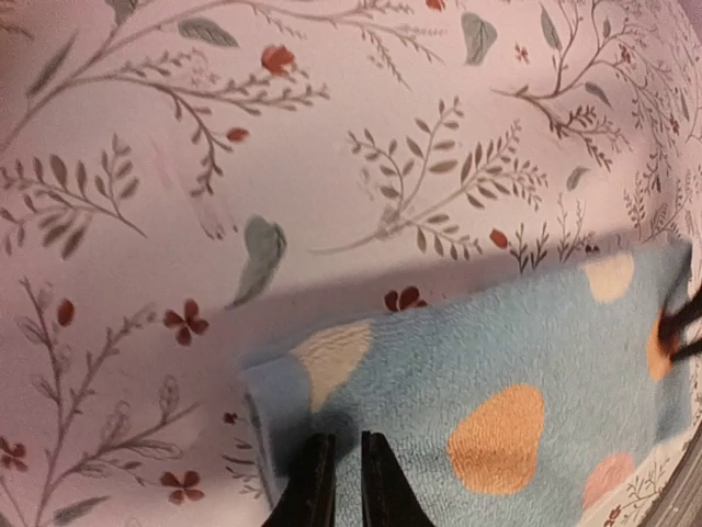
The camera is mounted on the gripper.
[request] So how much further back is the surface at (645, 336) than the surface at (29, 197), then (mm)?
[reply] 71 millimeters.
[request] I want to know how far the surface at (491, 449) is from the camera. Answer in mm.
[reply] 122 millimeters.
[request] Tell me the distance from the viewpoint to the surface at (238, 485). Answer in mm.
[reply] 101 millimeters.
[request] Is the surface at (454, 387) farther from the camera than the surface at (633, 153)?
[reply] No.
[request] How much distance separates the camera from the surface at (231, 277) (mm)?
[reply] 104 millimeters.
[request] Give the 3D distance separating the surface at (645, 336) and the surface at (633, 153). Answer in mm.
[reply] 107 millimeters.
